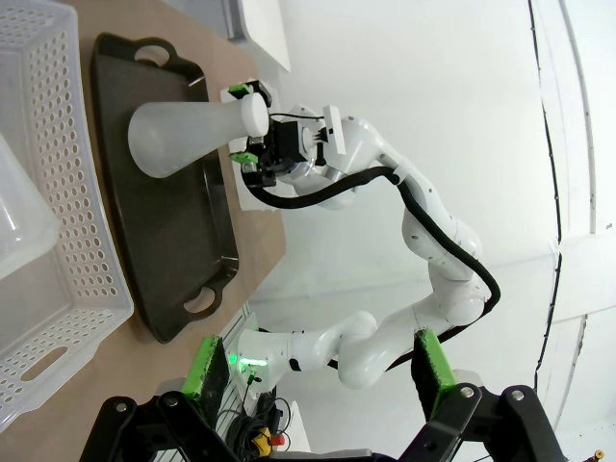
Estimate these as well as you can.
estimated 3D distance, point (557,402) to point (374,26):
2483 mm
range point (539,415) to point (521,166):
1715 mm
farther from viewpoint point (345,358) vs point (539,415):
point (345,358)
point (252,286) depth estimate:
771 mm
